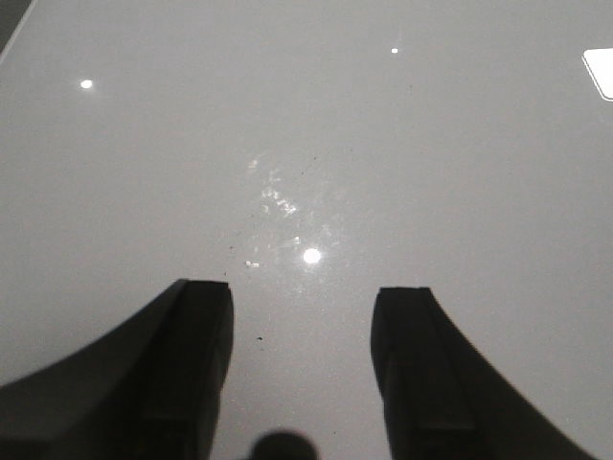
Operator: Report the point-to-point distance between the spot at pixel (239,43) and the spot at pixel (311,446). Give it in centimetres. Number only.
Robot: 38.0
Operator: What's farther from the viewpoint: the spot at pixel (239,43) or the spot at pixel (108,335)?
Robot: spot at pixel (239,43)
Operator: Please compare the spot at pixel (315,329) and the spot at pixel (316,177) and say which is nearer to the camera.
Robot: spot at pixel (315,329)
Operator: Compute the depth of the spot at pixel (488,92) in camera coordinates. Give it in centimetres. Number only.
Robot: 40.3
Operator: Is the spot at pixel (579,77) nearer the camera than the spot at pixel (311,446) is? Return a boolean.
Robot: False
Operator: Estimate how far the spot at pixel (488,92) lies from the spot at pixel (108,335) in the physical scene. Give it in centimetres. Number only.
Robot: 38.9
